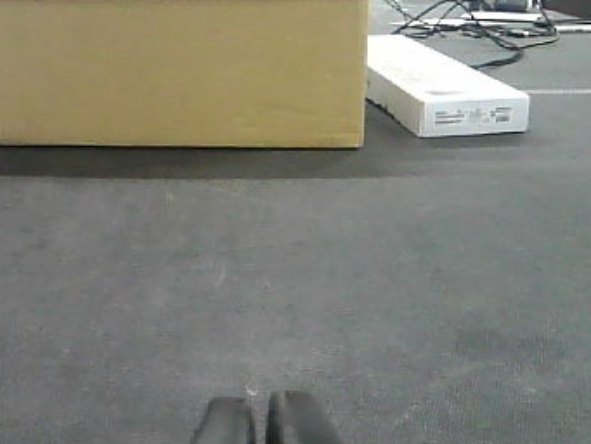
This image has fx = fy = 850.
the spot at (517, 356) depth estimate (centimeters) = 52.4
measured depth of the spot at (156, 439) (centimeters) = 43.6
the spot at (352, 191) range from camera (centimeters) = 84.1
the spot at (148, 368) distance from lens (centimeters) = 50.6
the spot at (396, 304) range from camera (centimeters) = 59.5
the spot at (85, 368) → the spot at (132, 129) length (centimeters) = 51.6
